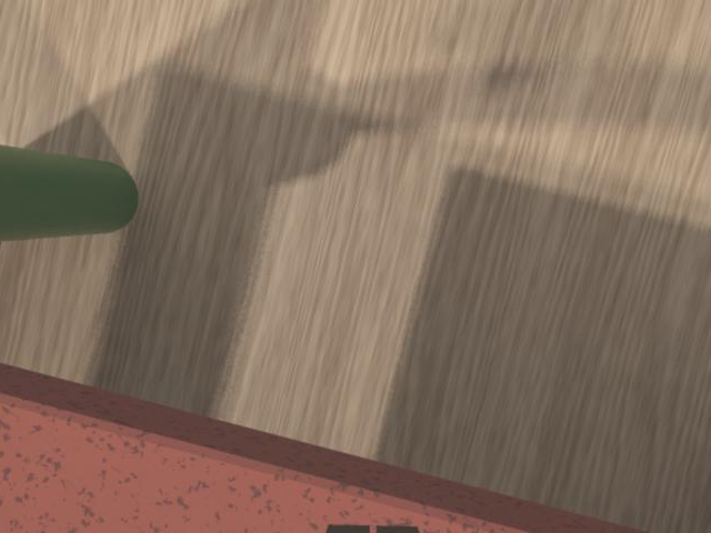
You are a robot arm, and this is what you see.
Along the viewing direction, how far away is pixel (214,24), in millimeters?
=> 974
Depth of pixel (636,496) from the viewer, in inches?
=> 38.6
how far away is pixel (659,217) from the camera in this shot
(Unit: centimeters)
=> 95.4
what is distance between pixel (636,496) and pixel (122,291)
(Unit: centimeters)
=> 68.7
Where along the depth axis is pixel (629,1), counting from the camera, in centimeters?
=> 93.9
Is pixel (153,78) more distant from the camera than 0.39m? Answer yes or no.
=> Yes
